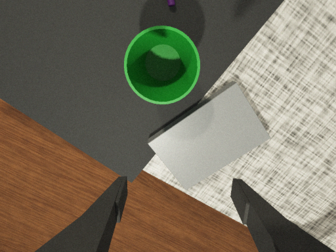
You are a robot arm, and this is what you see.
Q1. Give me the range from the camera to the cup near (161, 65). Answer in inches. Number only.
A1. 13.1

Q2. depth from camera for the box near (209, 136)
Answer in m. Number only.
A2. 0.349

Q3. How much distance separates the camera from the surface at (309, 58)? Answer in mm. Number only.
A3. 337

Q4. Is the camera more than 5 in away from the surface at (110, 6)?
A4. Yes.

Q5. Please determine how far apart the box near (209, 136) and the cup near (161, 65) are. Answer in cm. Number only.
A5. 13.1

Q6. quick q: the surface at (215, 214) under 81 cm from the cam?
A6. No.

